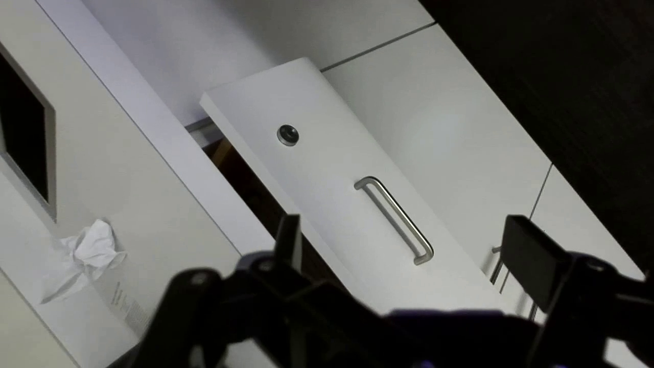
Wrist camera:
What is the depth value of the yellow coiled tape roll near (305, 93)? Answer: I don't see a yellow coiled tape roll.
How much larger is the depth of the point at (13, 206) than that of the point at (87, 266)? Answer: The point at (13, 206) is 25.4 centimetres farther back.
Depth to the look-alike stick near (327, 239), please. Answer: I don't see any look-alike stick in this image.
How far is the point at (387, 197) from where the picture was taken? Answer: Looks like 39.9 centimetres.
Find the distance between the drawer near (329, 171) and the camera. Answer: 40.1 centimetres or so.
